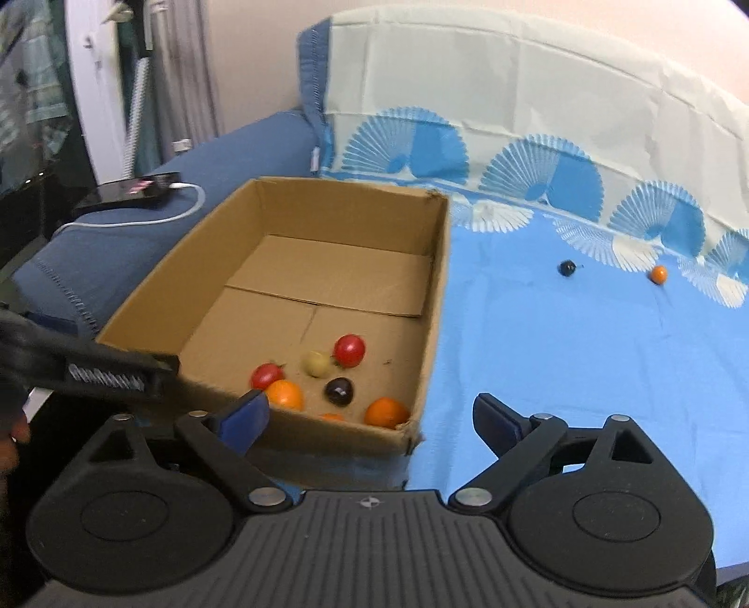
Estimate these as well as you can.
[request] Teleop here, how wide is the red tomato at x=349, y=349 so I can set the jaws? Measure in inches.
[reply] Close to 1.3 in.
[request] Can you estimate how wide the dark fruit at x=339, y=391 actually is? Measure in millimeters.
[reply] I'd put it at 27 mm.
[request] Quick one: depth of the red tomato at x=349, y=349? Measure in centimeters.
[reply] Estimated at 34.7 cm.
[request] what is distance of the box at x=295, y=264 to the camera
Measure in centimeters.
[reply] Estimated at 48.2 cm.
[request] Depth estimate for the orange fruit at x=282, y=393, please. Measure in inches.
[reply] Estimated at 11.5 in.
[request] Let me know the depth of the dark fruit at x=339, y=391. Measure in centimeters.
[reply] That's 31.2 cm.
